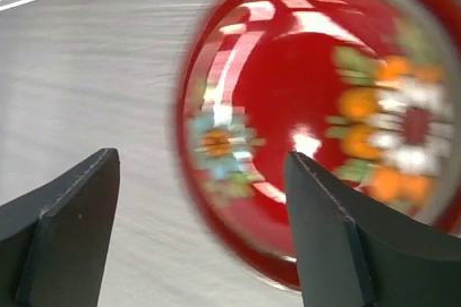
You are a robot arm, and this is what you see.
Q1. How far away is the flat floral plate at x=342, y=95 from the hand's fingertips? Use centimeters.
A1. 12.4 centimetres

